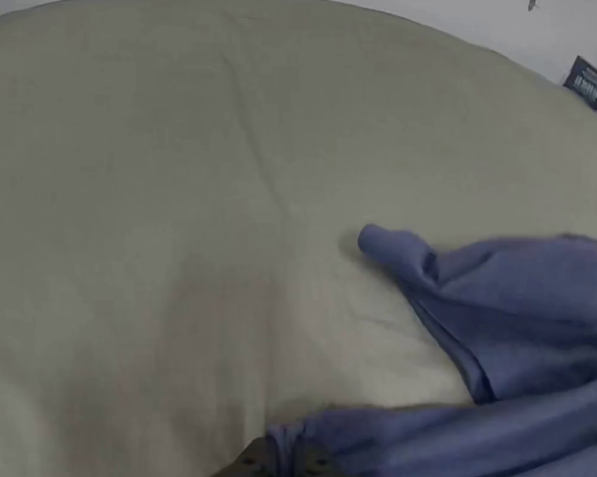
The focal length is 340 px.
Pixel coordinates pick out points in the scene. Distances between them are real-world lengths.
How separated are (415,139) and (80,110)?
0.232 metres

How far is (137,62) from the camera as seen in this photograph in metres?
0.259

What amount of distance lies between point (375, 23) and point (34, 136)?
1.873 ft

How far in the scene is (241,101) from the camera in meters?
0.220

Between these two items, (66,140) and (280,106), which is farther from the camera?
(280,106)

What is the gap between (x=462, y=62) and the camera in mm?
468

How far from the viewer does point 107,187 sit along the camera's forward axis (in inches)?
5.91

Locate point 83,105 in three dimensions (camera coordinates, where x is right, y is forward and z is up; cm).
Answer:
(-14.8, 20.1, 10.1)

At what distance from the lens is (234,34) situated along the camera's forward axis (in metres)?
0.337

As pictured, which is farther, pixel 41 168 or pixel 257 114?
pixel 257 114

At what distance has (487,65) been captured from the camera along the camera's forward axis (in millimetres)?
524

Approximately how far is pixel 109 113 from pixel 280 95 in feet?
0.387

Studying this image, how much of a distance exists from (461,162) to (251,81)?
16.3cm

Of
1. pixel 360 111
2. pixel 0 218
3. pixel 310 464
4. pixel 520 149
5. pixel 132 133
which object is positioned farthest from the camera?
pixel 520 149

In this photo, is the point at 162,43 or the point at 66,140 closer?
the point at 66,140

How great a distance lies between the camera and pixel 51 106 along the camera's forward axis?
0.657 ft

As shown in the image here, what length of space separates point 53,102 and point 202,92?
116 mm

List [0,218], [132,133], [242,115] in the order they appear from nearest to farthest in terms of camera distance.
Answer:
[0,218] → [132,133] → [242,115]

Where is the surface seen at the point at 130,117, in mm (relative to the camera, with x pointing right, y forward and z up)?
(-104, 193, 81)

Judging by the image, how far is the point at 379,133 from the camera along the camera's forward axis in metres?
0.222

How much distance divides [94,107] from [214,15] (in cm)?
30.5

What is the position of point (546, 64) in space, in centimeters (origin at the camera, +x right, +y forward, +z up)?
(69.5, 73.9, 53.4)

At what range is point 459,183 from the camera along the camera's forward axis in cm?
20.4
